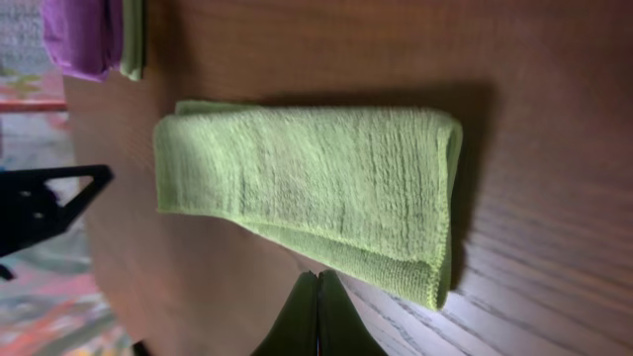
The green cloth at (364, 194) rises 28 mm from the table.
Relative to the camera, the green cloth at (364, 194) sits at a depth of 181 mm.
